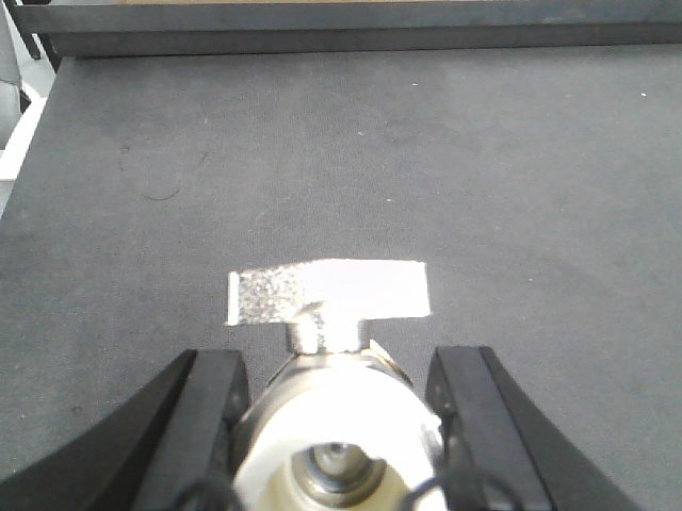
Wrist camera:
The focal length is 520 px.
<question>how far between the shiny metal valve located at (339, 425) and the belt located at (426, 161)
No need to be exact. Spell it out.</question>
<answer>fifty-eight centimetres</answer>
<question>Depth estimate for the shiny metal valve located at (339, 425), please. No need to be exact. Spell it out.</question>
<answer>ten centimetres</answer>
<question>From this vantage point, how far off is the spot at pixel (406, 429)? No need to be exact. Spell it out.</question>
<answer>ten centimetres</answer>
